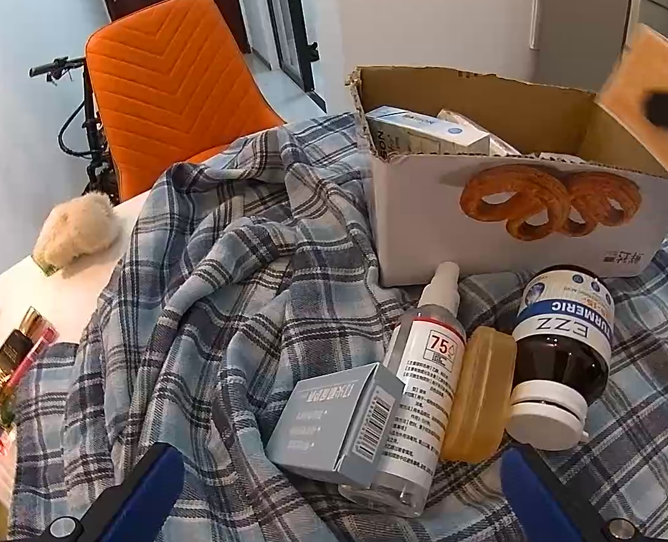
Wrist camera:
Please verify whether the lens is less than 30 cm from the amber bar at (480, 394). Yes
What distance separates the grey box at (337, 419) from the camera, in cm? Approximately 13.7 cm
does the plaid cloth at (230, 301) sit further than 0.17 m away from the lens Yes
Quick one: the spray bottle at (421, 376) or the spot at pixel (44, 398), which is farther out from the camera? The spot at pixel (44, 398)
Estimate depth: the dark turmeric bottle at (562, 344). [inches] Approximately 5.7 in
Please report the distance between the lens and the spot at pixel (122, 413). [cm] Approximately 18.5 cm
